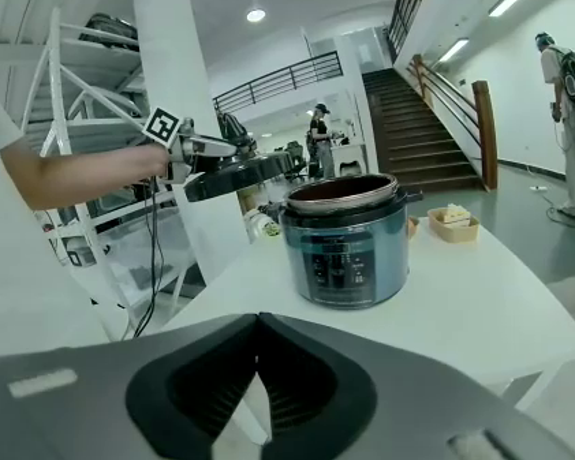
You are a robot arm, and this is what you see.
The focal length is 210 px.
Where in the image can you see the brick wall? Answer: Not in frame.
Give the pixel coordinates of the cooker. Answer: [346, 242]
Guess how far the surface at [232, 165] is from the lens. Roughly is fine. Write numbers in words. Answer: Thirty-six centimetres.
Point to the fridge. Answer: Not in frame.
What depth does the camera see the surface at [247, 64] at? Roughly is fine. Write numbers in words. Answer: Five hundred fifty-one centimetres.
